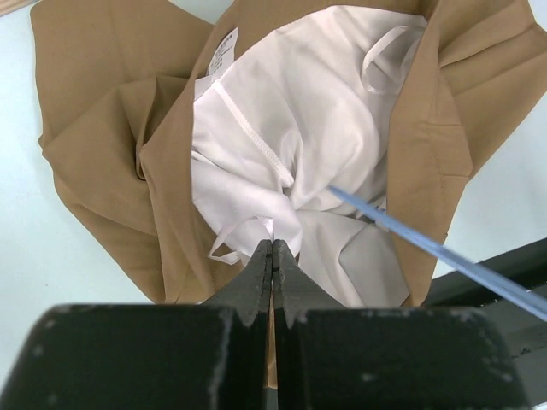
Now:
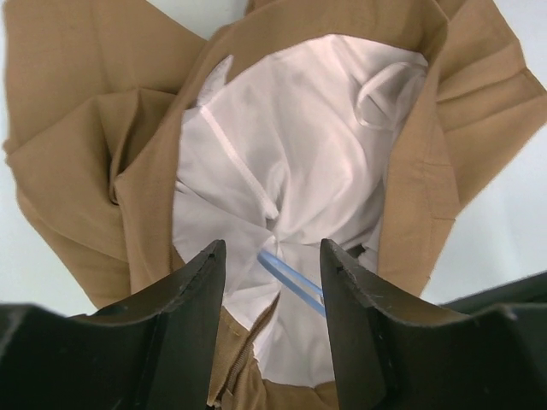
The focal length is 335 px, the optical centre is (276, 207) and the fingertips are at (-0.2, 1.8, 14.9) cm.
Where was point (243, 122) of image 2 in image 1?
[253, 95]
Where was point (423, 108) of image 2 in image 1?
[421, 69]
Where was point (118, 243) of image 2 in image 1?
[147, 217]
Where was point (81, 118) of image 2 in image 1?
[106, 107]
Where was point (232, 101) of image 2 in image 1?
[241, 75]
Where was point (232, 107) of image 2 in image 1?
[243, 81]
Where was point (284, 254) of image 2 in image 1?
[302, 222]
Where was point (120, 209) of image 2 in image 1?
[146, 183]
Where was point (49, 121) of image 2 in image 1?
[77, 114]
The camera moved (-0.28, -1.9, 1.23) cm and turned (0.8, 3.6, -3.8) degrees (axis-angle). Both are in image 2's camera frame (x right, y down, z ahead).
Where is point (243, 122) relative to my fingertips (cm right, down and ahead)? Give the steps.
Match in image 1: (253, 95)
Lens distortion: small
With the camera's turn undone = (253, 95) rotated by (-0.8, -3.6, 3.8) degrees = (239, 98)
Disparity in y = 98 - 122 = -24 px
Pixels from centre = 98 - 207 = -109 px
Depth = (focal length * move down - pixels from centre * move ahead) / disparity = (335 * (-1.9) - (-109) * 1.23) / (-24) = (-636.5 - (-134.07)) / (-24) = -502.43 / (-24) = 20.9 cm
Right of the camera = (x - centre x) * depth / focal length = (243 - 276) * 20.9 / 335 = -2.1 cm
Down from the camera = (y - centre y) * depth / focal length = (122 - 207) * 20.9 / 335 = -5.3 cm
From the fingertips = (right, down, depth) - fingertips = (-2.1, -5.3, 20.9) - (-0.2, 1.8, 14.9) = (-1.9, -7.1, 6.0) cm
Is that point where the fingertips would close? no
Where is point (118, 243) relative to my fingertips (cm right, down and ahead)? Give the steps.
Match in image 1: (147, 217)
Lens distortion: small
With the camera's turn undone = (147, 217) rotated by (-0.8, -3.6, 3.8) degrees = (122, 212)
Disparity in y = 212 - 243 = -31 px
Pixels from centre = 212 - 207 = 5 px
Depth = (focal length * move down - pixels from centre * move ahead) / disparity = (335 * (-1.9) - 5 * 1.23) / (-31) = (-636.5 - 6.15) / (-31) = -642.65 / (-31) = 20.7 cm
Right of the camera = (x - centre x) * depth / focal length = (118 - 276) * 20.7 / 335 = -9.8 cm
Down from the camera = (y - centre y) * depth / focal length = (243 - 207) * 20.7 / 335 = 2.2 cm
From the fingertips = (right, down, depth) - fingertips = (-9.8, 2.2, 20.7) - (-0.2, 1.8, 14.9) = (-9.6, 0.4, 5.8) cm
Is that point where the fingertips would close? no
